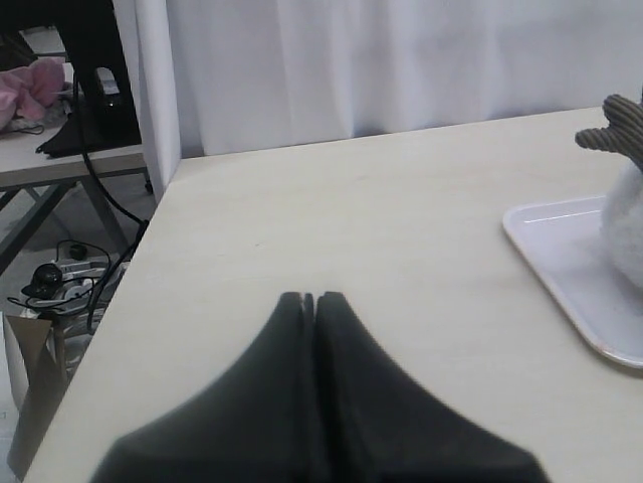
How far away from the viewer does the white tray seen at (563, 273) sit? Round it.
41 centimetres
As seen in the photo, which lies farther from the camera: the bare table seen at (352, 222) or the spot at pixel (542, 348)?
The bare table seen at (352, 222)
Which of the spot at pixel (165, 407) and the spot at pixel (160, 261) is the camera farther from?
The spot at pixel (160, 261)
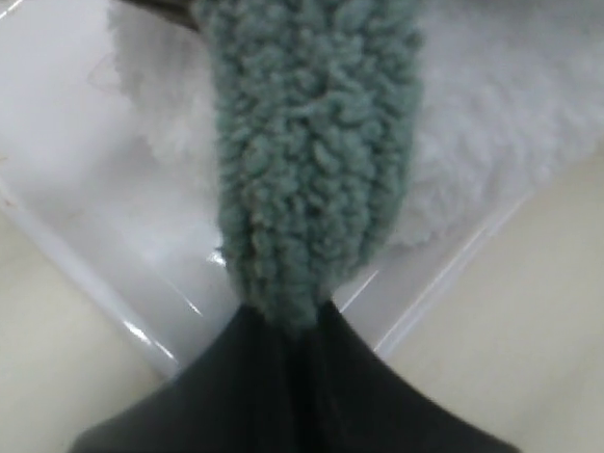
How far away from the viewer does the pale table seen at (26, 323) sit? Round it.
19 centimetres
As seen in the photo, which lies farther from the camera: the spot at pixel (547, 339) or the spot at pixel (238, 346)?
The spot at pixel (547, 339)
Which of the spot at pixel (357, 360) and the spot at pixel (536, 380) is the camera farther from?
The spot at pixel (536, 380)
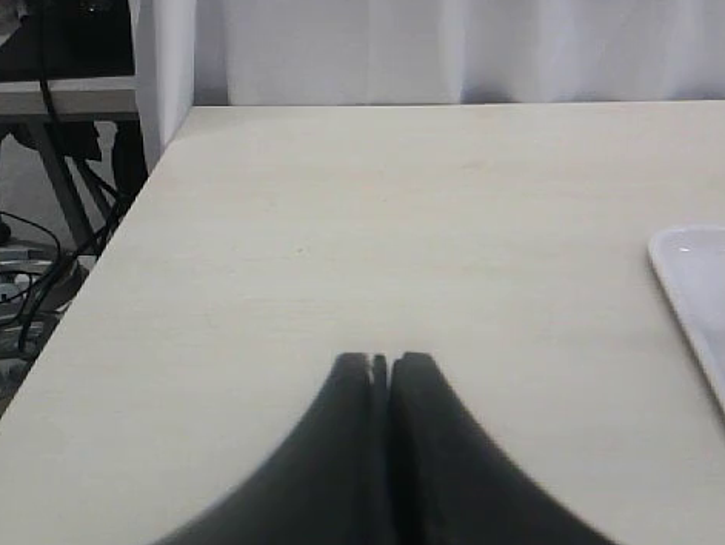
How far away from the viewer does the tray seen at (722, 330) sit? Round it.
42 centimetres
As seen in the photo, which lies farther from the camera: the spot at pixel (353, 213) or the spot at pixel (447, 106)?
The spot at pixel (447, 106)
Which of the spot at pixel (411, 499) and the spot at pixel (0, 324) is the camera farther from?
The spot at pixel (0, 324)
